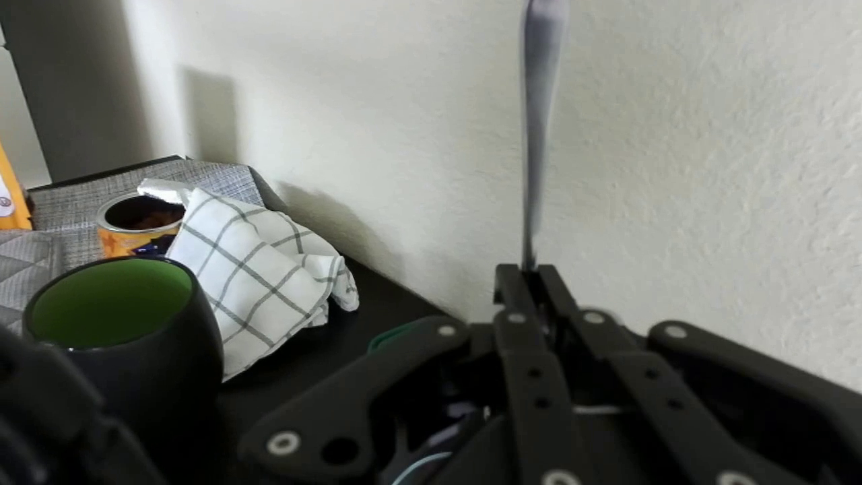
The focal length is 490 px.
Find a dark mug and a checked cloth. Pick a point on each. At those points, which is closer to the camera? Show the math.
Dark mug: at (121, 312), depth ≈ 29.7 cm
Checked cloth: at (271, 271), depth ≈ 42.6 cm
Compare the depths: 29.7 < 42.6
Answer: dark mug
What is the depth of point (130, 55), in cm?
72.5
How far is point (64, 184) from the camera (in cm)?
59.9
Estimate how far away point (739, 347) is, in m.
0.116
